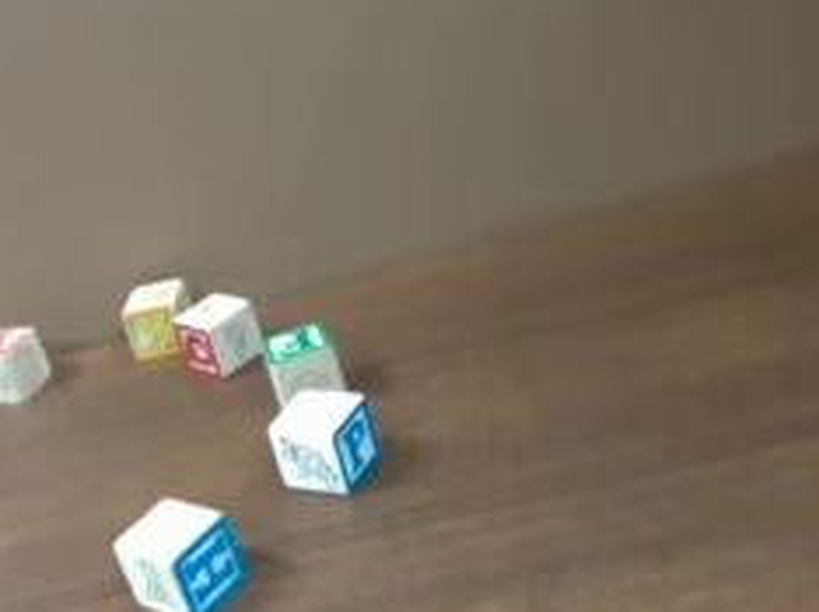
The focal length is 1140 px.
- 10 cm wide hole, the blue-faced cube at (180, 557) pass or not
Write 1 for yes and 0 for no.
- 1
